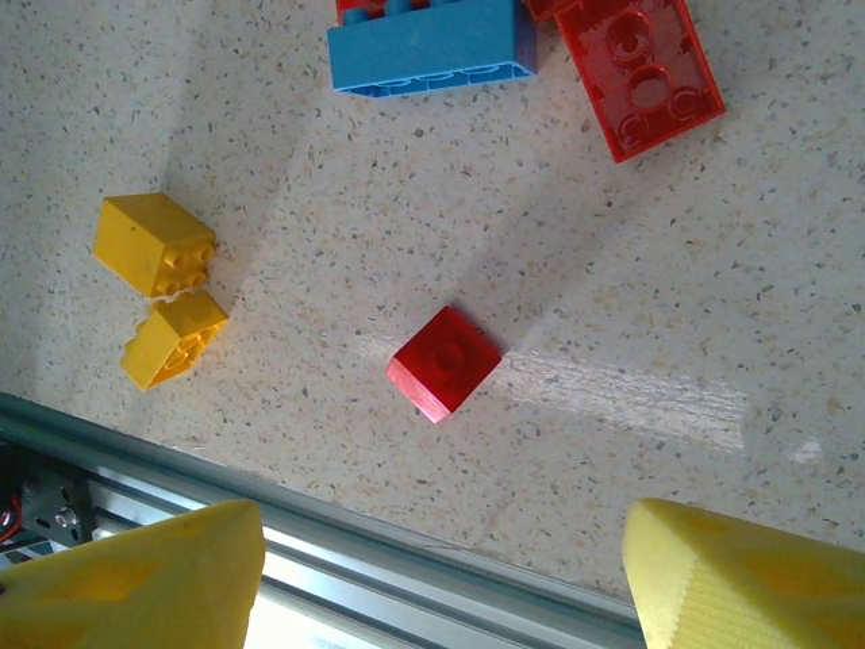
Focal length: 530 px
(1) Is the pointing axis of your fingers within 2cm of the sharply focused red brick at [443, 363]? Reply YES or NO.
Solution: NO.
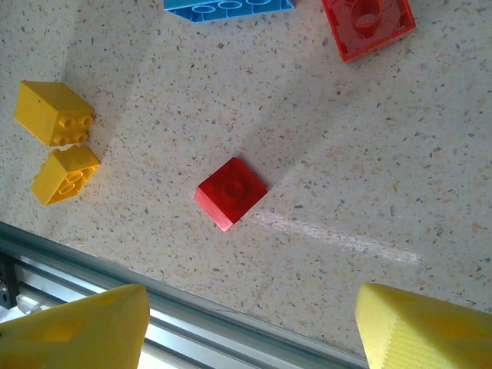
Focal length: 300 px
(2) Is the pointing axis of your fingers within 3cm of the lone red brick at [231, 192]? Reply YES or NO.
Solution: YES.
